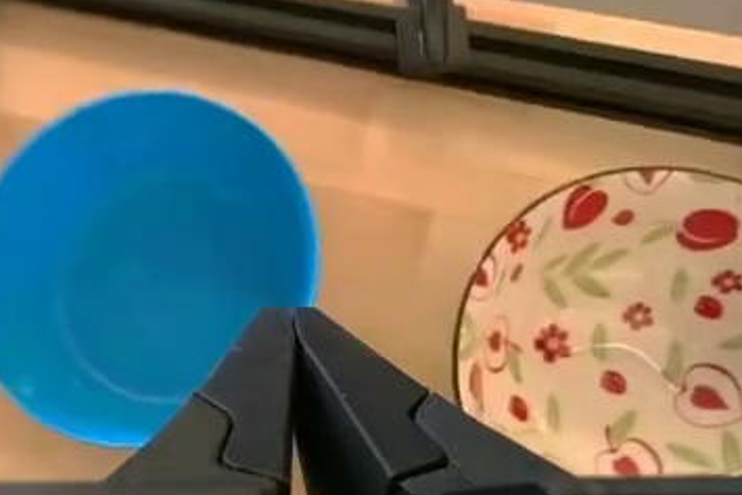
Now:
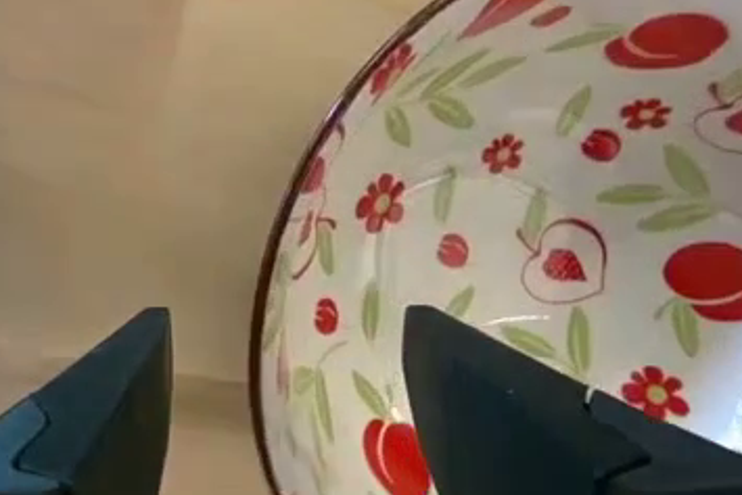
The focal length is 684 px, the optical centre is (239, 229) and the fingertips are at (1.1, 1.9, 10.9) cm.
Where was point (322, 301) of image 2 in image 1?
[514, 397]
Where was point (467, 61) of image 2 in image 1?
[587, 250]
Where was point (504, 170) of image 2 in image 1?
[642, 327]
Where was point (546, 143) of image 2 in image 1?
[668, 308]
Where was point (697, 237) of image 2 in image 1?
out of view
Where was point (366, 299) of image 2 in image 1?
[549, 405]
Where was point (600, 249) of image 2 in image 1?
[734, 385]
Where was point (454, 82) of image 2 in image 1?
[586, 265]
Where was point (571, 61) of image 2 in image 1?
[660, 250]
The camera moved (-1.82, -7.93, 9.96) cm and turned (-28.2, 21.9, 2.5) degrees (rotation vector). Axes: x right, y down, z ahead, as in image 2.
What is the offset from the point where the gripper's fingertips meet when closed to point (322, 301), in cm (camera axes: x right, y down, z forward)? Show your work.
In image 1: (514, 397)
Lens distortion: small
Corrected for the turn = (514, 397) rotated by (28.2, -21.9, -2.5) degrees = (234, 44)
Parallax in y = 44 − 301 = -257 px
Pixels from centre = 44 − 229 = -185 px
Depth = (focal length × move down − pixels from centre × move ahead) / parallax = (684 × (-7.93) − (-185) × 9.96) / (-257) = (-5424.12 − (-1842.6)) / (-257) = -3581.52 / (-257) = 13.9 cm
Right of the camera = (x − centre x) × depth / focal length = (322 − 239) × 13.9 / 684 = 1.7 cm
Down from the camera = (y − centre y) × depth / focal length = (301 − 229) × 13.9 / 684 = 1.5 cm
From the fingertips = (right, down, depth) − fingertips = (1.7, 1.5, 13.9) − (1.1, 1.9, 10.9) = (0.6, -0.4, 3.0) cm
Between the fingers? no
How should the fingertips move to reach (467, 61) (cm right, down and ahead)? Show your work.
In image 1: (587, 250)
Lens distortion: small
Corrected for the turn = (587, 250) rotated by (28.2, -21.9, -2.5) degrees = (309, -107)
Parallax in y = -107 − 61 = -168 px
Pixels from centre = -107 − 229 = -336 px
Depth = (focal length × move down − pixels from centre × move ahead) / parallax = (684 × (-7.93) − (-336) × 9.96) / (-168) = (-5424.12 − (-3346.56)) / (-168) = -2077.56 / (-168) = 12.4 cm
Right of the camera = (x − centre x) × depth / focal length = (467 − 239) × 12.4 / 684 = 4.1 cm
Down from the camera = (y − centre y) × depth / focal length = (61 − 229) × 12.4 / 684 = -3.0 cm
From the fingertips = (right, down, depth) − fingertips = (4.1, -3.0, 12.4) − (1.1, 1.9, 10.9) = (3.0, -4.9, 1.5) cm
Between the fingers? no
